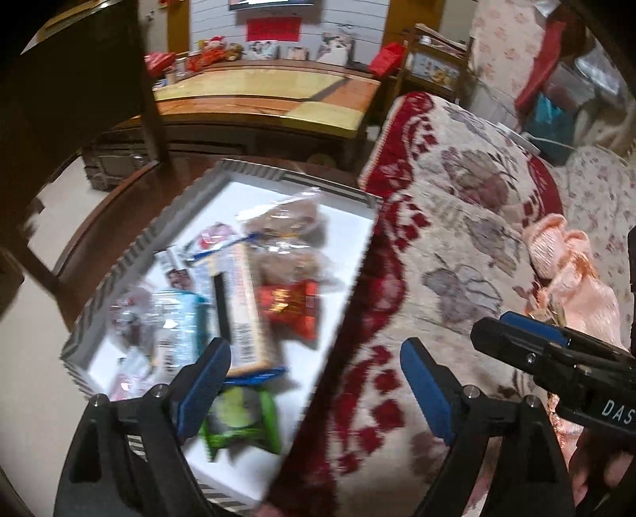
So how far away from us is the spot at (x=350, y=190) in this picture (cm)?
27cm
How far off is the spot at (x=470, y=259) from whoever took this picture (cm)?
29cm
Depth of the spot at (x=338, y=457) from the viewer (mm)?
158mm
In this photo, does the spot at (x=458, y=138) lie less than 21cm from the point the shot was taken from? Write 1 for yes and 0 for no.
0
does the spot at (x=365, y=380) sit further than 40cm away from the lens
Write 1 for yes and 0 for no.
0
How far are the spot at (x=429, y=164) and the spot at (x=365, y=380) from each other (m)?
0.42m
